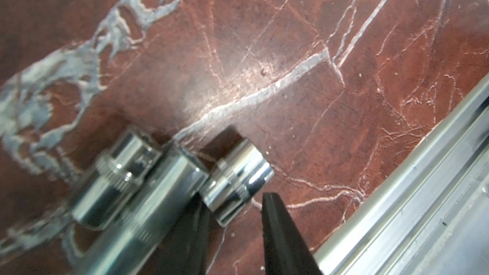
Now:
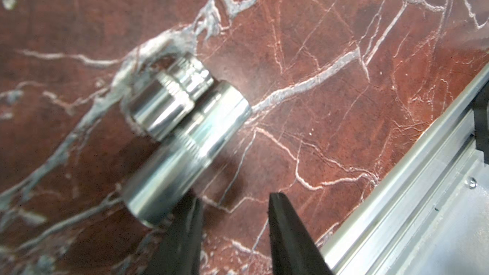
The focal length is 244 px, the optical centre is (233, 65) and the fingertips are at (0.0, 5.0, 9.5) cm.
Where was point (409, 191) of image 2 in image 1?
[408, 204]
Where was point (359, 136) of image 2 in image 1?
[335, 150]
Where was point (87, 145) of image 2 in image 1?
out of view
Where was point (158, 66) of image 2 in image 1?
[49, 93]
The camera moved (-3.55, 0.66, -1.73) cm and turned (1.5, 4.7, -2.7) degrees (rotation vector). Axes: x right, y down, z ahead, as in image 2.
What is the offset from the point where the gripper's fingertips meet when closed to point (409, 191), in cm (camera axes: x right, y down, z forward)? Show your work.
In image 1: (408, 204)
Lens distortion: small
Corrected for the turn = (408, 204) rotated by (-1.5, -4.7, 2.7) degrees = (375, 212)
Shift in x = 375 - 409 = -34 px
Pixels from centre = 375 - 233 = 142 px
Depth = (focal length * move right - pixels from centre * move ahead) / shift = (244 * (-3.55) - 142 * (-1.73)) / (-34) = (-866.2 - (-245.66)) / (-34) = -620.54 / (-34) = 18.3 cm
Right of the camera ~ 13.3 cm
Down from the camera ~ 8.8 cm
From the fingertips = (right, down, depth) - fingertips = (13.3, 8.8, 18.3) - (0.0, 5.0, 9.5) = (13.3, 3.8, 8.8) cm
Is that point where the fingertips would close? no
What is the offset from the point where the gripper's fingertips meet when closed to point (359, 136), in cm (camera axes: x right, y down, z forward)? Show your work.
In image 1: (335, 150)
Lens distortion: small
Corrected for the turn = (335, 150) rotated by (-1.5, -4.7, 2.7) degrees = (309, 159)
Shift in x = 309 - 359 = -50 px
Pixels from centre = 309 - 233 = 76 px
Depth = (focal length * move right - pixels from centre * move ahead) / shift = (244 * (-3.55) - 76 * (-1.73)) / (-50) = (-866.2 - (-131.48)) / (-50) = -734.72 / (-50) = 14.7 cm
Right of the camera ~ 7.6 cm
Down from the camera ~ 4.0 cm
From the fingertips = (right, down, depth) - fingertips = (7.6, 4.0, 14.7) - (0.0, 5.0, 9.5) = (7.6, -1.0, 5.2) cm
Is that point where the fingertips would close? no
